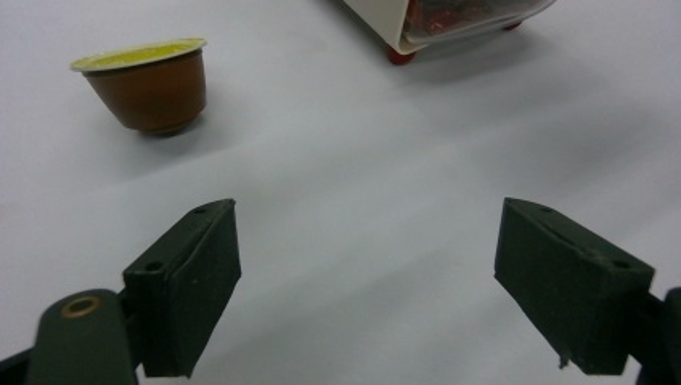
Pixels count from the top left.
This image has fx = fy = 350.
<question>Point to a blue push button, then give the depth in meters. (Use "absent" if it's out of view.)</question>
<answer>absent</answer>
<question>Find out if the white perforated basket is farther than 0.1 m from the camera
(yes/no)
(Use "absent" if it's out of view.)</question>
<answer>absent</answer>
<question>Point to a brown capsule, then give the depth in meters. (Use "absent" if it's out of view.)</question>
<answer>(150, 89), 0.14 m</answer>
